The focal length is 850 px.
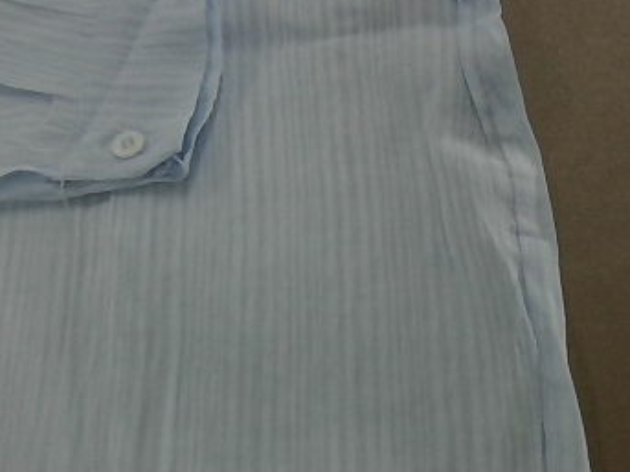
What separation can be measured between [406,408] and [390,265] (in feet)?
0.165

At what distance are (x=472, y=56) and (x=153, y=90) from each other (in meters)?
0.123

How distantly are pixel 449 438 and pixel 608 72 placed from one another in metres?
0.146

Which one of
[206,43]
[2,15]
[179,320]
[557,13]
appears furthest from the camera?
[2,15]

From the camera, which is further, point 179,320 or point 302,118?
point 302,118

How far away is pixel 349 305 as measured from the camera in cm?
28.2

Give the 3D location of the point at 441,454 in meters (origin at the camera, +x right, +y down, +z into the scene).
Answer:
(0.038, 0.067, 0.253)

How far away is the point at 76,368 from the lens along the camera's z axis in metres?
0.294

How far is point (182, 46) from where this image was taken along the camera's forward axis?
348mm

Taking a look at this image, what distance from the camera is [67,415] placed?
0.286m

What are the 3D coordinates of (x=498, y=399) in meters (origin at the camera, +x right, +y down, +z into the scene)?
(0.057, 0.050, 0.256)

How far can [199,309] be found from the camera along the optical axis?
0.965ft

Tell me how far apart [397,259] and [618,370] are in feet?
0.264

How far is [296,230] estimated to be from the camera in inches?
11.80

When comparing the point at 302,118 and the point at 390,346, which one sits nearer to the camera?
the point at 390,346

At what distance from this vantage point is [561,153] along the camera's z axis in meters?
0.292

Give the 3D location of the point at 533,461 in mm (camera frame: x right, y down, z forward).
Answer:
(65, 67, 244)

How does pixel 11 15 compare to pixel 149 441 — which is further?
pixel 11 15

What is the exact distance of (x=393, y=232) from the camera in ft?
0.955

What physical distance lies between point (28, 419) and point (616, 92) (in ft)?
0.758

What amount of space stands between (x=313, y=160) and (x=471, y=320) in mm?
85

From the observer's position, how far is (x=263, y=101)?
0.328m

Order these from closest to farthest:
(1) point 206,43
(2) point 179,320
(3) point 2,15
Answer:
(2) point 179,320 → (1) point 206,43 → (3) point 2,15
